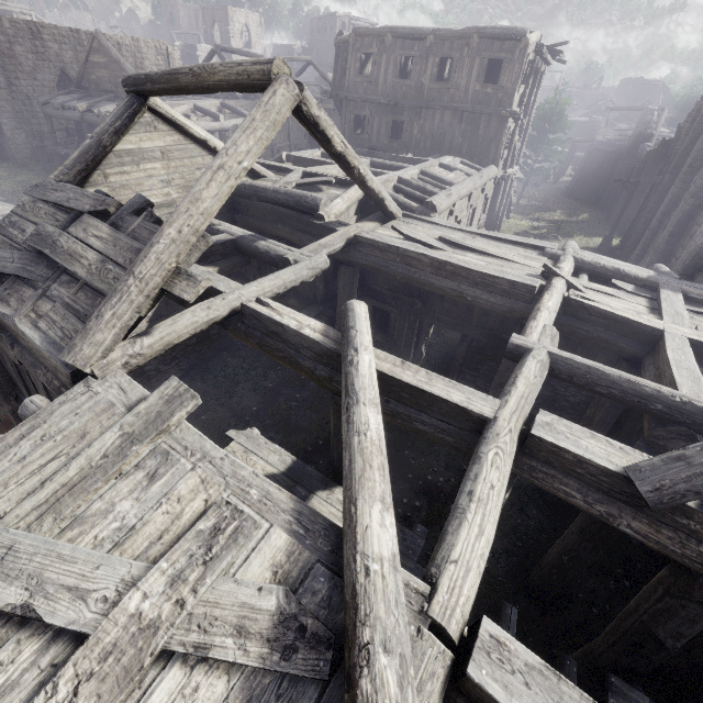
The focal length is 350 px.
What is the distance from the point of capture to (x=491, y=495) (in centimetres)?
328

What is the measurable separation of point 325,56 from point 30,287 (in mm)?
66710

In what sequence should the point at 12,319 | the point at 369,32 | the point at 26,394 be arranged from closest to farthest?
1. the point at 12,319
2. the point at 26,394
3. the point at 369,32

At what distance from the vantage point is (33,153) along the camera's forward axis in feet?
94.3

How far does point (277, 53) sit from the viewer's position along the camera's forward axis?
64.0m

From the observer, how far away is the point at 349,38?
739 inches

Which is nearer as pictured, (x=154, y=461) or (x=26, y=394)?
(x=154, y=461)

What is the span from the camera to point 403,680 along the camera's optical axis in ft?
6.57

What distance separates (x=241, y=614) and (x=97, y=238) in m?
5.67

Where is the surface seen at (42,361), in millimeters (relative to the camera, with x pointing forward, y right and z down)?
(4957, -4361, 147)

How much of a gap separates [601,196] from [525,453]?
42.8m

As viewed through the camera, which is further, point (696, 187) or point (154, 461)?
point (696, 187)

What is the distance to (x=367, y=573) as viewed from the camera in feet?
7.97

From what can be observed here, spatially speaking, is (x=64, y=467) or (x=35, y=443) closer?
(x=64, y=467)

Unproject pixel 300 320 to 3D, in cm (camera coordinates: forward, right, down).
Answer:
(558, -81, -50)

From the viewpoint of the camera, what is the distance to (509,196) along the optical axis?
24.3 meters

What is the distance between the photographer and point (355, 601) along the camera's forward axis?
7.61 ft

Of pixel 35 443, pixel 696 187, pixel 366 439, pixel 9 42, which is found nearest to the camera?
pixel 366 439

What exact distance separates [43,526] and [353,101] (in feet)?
76.8

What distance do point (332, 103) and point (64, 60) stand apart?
2211 cm

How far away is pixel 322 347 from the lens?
17.1ft

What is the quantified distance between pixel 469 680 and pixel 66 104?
32.6 meters

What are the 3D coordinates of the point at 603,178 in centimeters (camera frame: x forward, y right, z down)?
(3584, 2571, -1764)
